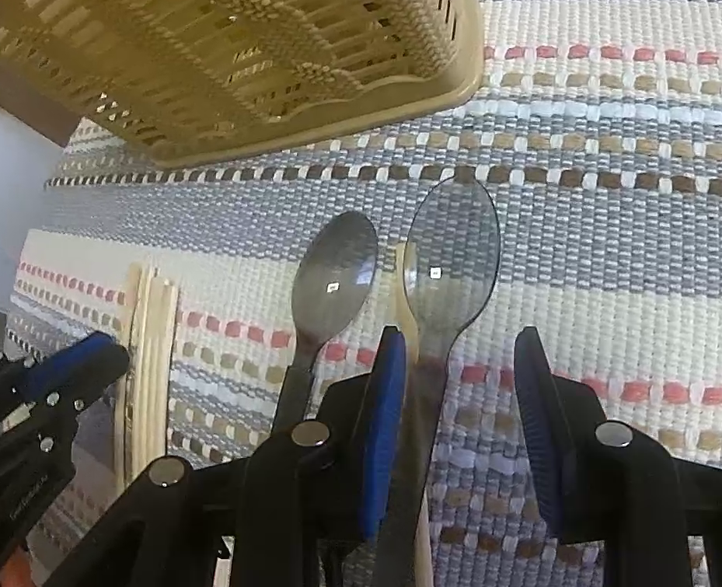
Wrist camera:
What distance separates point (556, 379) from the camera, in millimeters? 95
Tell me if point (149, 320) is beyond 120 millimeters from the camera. Yes
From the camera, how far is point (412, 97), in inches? 6.8
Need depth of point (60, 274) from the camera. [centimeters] 28.7
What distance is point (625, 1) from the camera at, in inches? 5.8
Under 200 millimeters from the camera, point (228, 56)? Yes
